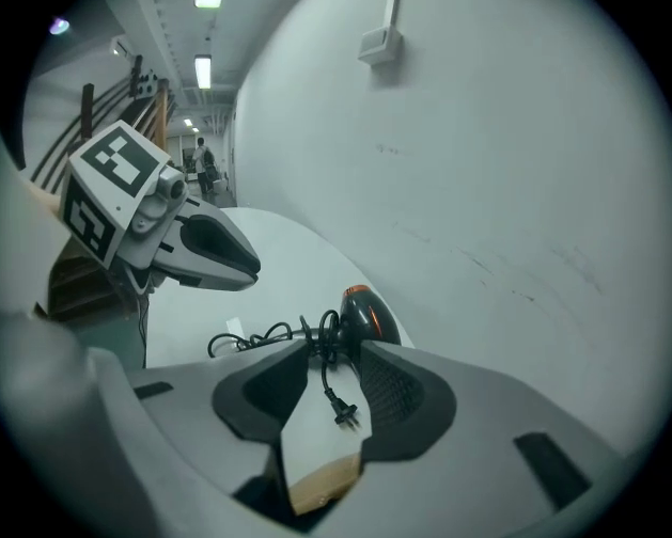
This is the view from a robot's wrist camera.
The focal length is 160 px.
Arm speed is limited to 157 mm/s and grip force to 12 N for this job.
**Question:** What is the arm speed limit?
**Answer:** 157 mm/s

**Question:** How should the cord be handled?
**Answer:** Gently, without yanking or snagging it.

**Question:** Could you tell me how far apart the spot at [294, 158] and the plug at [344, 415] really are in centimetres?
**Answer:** Just about 84.8 centimetres.

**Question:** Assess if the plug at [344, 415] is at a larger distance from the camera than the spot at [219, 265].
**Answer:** Yep.

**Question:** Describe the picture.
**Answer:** A wrist camera view shows open gripper jaws facing a dark corded device on a white table beside a white wall, with a second gripper bearing square markers on the left and a person down the corridor.

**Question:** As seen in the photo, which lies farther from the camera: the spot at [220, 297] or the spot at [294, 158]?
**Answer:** The farther one is the spot at [294, 158].

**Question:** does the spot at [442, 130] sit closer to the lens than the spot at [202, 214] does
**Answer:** Nope.

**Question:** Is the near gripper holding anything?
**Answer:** The dark hair dryer's cord and plug are between or just beyond the open jaws, but nothing is clearly gripped.

